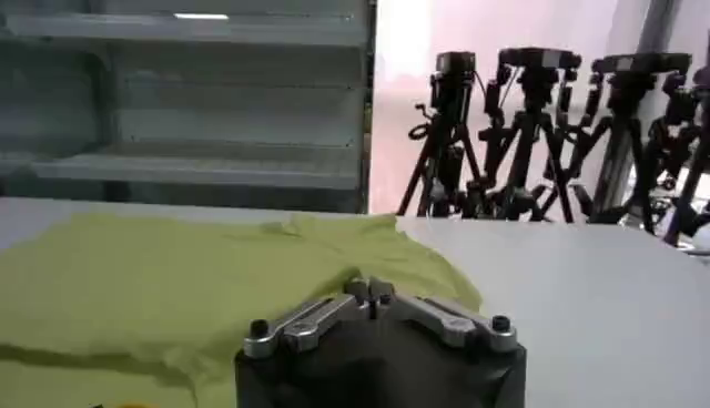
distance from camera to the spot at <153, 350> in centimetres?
The range from the camera to the spot at <153, 350> is 27.6 centimetres.

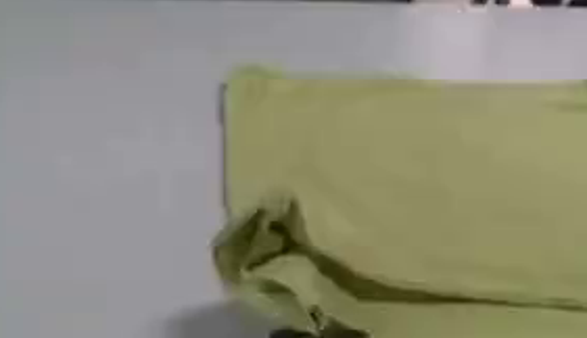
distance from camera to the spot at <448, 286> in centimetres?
The range from the camera to the spot at <448, 286> is 28.0 centimetres.

